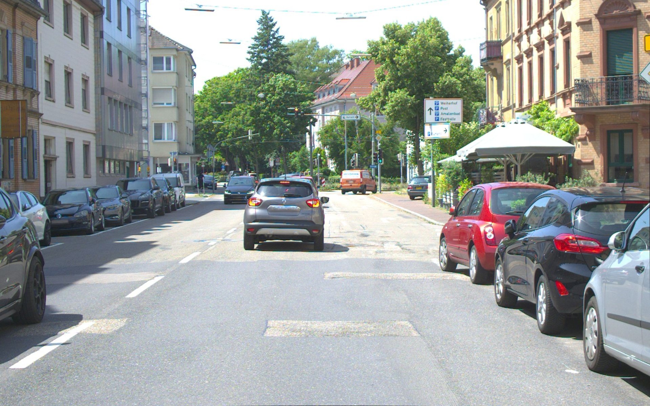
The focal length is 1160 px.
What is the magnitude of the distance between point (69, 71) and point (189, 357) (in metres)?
40.0

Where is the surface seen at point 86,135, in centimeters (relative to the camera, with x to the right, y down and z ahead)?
(-1051, -278, 5154)

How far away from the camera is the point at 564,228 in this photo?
11395 mm

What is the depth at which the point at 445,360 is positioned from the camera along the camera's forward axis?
32.7 feet

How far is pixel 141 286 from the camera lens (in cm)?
1660

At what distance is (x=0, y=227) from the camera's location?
1100 cm

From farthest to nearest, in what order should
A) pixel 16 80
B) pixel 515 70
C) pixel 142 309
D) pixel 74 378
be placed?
1. pixel 515 70
2. pixel 16 80
3. pixel 142 309
4. pixel 74 378

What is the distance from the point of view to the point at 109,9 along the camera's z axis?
5688cm

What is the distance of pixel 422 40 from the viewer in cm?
7964

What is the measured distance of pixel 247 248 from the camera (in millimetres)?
25102

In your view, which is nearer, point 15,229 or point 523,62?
point 15,229

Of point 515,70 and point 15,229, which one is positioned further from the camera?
point 515,70

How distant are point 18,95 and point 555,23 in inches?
862

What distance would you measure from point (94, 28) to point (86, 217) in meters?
22.6

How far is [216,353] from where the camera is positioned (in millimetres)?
10353

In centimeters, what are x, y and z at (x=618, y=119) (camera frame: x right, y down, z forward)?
(1022, -274, 4006)

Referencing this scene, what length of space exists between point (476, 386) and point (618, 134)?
32950 mm

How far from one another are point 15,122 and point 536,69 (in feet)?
79.9

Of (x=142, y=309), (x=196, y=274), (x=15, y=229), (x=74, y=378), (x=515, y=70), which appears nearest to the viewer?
(x=74, y=378)

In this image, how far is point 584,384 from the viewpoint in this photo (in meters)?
8.82

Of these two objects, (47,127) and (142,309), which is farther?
(47,127)

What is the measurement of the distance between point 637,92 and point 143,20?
3439 centimetres

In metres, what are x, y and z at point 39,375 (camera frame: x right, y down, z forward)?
(-2.21, 1.37, 9.04)
